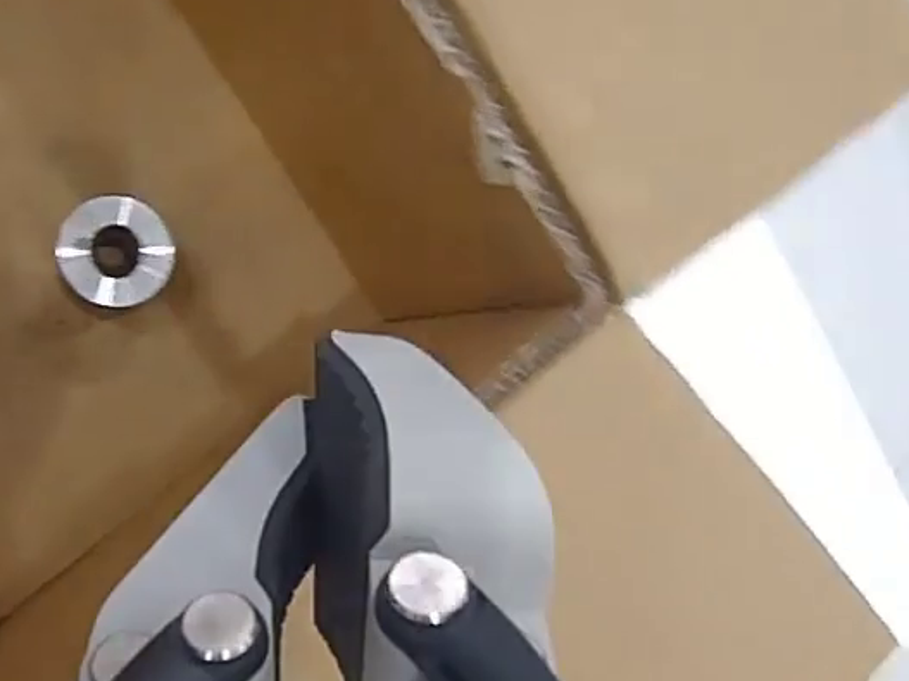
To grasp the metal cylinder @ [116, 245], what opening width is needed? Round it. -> 0.05 m
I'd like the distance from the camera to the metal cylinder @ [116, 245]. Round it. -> 0.33 m
